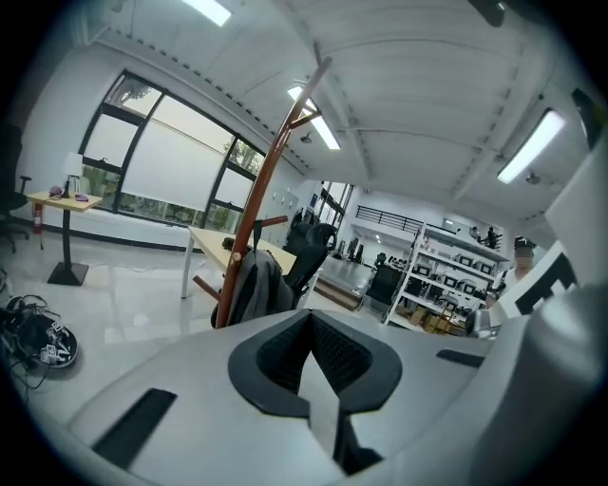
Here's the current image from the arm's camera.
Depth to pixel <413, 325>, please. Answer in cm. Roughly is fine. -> 177 centimeters
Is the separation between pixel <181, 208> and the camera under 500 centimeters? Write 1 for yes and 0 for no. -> 1
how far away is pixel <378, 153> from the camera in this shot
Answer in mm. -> 2065 millimeters
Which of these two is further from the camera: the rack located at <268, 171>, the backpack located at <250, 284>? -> the rack
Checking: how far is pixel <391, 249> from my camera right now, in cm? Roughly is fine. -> 434 centimeters
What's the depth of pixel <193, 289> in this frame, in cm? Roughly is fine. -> 127 centimeters
